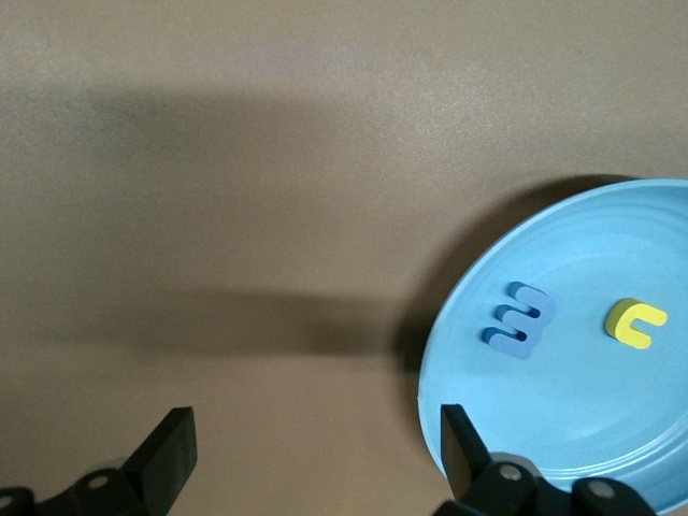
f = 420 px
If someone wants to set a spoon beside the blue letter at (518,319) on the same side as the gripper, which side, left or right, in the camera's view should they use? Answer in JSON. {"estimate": "left"}
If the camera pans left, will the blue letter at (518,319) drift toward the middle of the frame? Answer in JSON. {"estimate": "no"}
